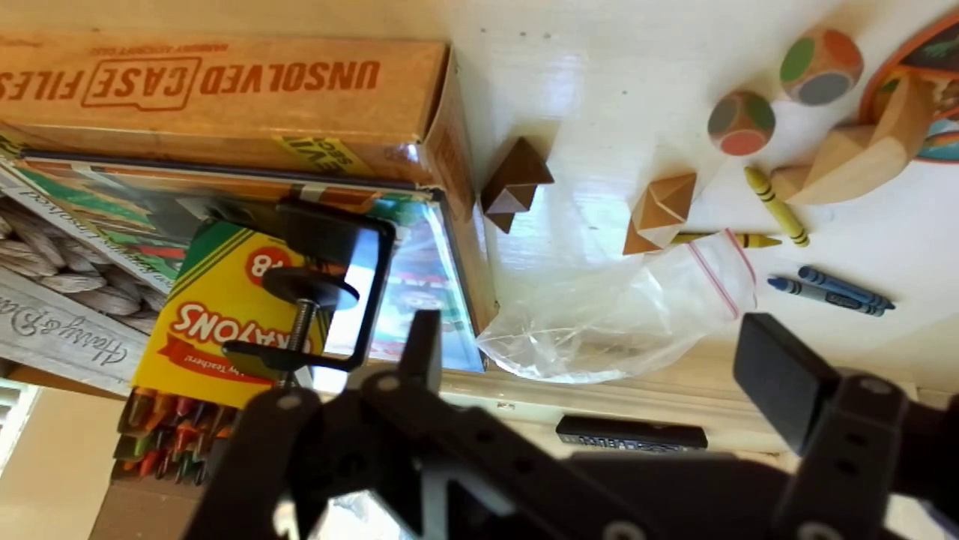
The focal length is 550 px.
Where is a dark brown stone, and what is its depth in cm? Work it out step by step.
Pixel: (518, 179)
Endpoints: (495, 169), (532, 201)
Apparent span = √((532 - 495)² + (201 - 169)²) = 49 px
Physical span ≈ 2.5 cm
Distance from the camera = focal length × physical span / apparent span = 550 × 2.5 / 49 = 28.1 cm
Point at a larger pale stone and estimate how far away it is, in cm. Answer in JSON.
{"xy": [861, 153], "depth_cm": 21.8}
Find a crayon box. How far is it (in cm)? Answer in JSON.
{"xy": [218, 323], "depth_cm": 25.5}
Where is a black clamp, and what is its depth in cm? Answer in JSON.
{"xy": [374, 292], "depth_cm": 24.3}
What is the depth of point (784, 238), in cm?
32.5
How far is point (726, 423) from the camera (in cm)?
51.4
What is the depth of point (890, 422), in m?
0.100
